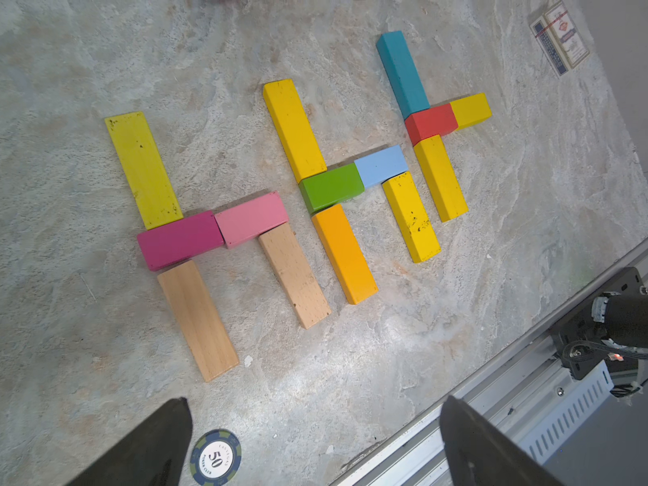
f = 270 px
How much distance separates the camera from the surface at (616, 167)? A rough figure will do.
47 cm from the camera.

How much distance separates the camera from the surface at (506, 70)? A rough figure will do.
40 cm from the camera.

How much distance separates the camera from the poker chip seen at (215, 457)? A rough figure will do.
21 cm from the camera.

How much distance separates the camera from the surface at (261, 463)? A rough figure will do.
22 cm from the camera.

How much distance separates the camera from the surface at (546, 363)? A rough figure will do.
34 cm from the camera.

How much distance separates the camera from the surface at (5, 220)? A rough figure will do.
19 cm from the camera.

